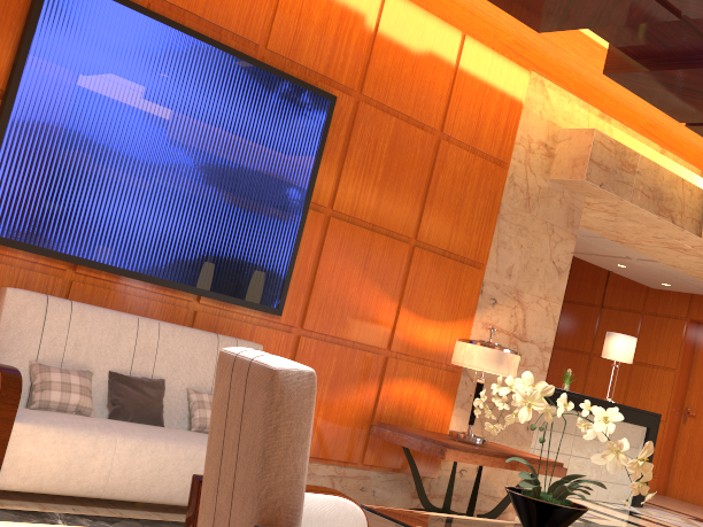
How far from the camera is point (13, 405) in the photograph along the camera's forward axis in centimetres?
467

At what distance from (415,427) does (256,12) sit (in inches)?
123

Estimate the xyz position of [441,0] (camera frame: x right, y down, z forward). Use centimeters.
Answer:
(64, -187, 717)

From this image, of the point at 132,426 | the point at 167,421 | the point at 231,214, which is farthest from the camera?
the point at 231,214

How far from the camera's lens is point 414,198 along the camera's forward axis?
7.14m

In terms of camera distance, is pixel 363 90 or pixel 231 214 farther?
pixel 363 90

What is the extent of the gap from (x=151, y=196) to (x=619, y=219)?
15.9 ft

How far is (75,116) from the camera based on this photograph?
5.45 meters

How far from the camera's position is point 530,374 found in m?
3.99

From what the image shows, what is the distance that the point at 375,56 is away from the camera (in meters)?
6.79

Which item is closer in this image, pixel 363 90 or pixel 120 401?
pixel 120 401

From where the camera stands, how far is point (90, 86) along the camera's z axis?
18.0ft

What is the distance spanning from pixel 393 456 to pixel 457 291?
129 cm

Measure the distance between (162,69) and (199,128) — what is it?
0.40m

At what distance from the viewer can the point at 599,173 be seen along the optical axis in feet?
26.2

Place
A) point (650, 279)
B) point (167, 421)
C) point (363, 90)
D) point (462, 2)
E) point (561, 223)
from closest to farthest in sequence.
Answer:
point (167, 421)
point (363, 90)
point (462, 2)
point (561, 223)
point (650, 279)

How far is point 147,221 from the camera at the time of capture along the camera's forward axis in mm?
5779

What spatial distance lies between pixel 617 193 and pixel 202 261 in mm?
3739

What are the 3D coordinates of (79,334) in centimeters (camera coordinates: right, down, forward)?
(-139, 36, 533)

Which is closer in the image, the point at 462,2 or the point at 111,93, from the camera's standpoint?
the point at 111,93

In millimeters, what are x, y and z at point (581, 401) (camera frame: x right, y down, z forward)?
(2550, 1526, 11174)

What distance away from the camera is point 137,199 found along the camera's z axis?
225 inches

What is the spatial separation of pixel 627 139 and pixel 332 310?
353 cm
